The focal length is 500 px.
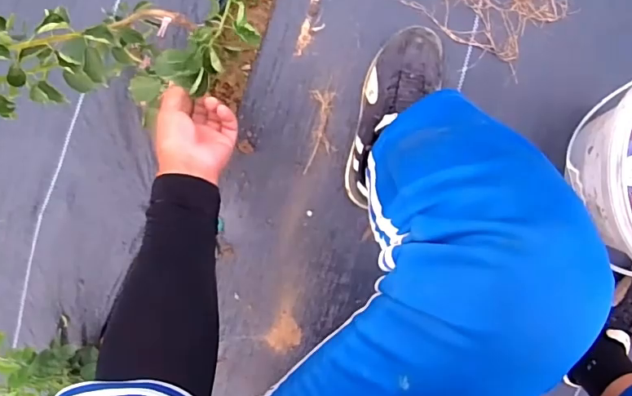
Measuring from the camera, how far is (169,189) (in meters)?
0.445

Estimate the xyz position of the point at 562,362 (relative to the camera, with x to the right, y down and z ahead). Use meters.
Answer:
(0.150, 0.099, 0.263)

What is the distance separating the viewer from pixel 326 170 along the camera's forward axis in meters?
0.714

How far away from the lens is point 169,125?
0.479m

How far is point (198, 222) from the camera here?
438 mm

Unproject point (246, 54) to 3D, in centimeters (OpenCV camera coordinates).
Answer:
(-9.9, -20.9, 70.6)

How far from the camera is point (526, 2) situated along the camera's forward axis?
0.688 meters

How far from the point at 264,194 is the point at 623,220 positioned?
1.603ft

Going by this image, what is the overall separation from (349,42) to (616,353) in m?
0.594

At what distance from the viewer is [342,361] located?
328mm

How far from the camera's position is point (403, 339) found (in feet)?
0.926

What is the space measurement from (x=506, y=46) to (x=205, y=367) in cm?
60.4

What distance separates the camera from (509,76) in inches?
27.58

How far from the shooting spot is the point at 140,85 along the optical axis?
55.4 centimetres

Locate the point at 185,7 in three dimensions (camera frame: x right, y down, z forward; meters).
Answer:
(-0.185, -0.276, 0.674)
